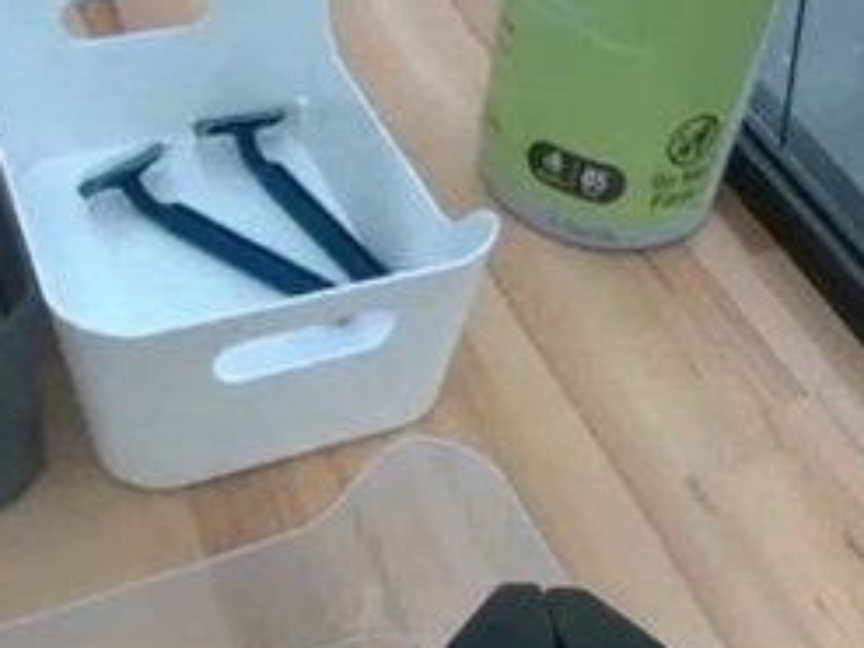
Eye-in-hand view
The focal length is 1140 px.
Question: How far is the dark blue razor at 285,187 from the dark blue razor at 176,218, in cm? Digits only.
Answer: 4.7

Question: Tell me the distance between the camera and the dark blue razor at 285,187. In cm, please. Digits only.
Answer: 45.7

